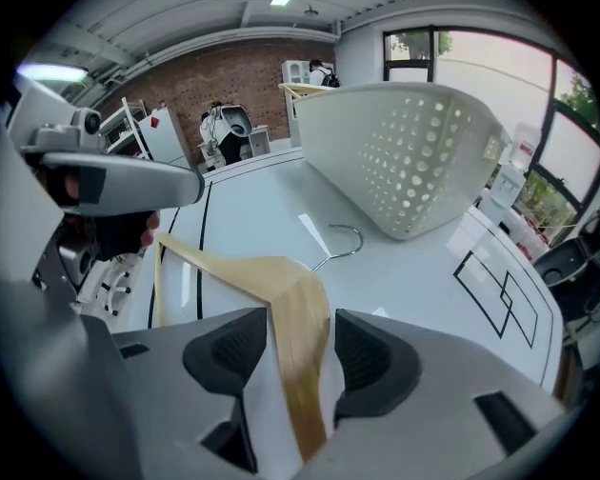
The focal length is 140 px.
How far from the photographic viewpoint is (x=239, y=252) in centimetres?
17.0

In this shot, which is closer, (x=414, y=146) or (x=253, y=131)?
(x=414, y=146)

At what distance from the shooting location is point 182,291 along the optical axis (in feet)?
0.449

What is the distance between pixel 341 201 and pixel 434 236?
140mm

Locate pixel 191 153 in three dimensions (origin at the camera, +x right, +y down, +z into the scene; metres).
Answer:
(-2.186, -1.741, 2.254)

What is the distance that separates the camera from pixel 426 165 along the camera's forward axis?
0.249ft

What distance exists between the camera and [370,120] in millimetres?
101

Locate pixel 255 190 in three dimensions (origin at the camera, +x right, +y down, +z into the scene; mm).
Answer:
(-88, -100, 272)

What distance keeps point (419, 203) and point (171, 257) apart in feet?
1.010

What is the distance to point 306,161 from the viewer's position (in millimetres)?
343

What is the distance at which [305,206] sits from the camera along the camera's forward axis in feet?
0.705

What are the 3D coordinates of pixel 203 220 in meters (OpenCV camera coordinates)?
(-0.172, -0.035, 0.228)

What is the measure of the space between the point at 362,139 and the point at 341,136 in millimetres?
42

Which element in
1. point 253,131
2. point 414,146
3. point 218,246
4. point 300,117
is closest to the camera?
point 414,146

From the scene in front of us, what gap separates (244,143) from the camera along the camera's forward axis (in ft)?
7.505

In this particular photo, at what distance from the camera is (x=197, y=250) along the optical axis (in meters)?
0.179

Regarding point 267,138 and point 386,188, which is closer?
point 386,188

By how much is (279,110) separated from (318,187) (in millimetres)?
3432

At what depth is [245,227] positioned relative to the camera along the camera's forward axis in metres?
0.201

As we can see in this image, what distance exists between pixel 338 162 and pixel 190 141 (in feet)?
11.284

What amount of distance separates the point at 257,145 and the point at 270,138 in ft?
1.205

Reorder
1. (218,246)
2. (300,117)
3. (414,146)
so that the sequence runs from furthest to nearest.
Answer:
(300,117)
(218,246)
(414,146)

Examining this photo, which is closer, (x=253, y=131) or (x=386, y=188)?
(x=386, y=188)
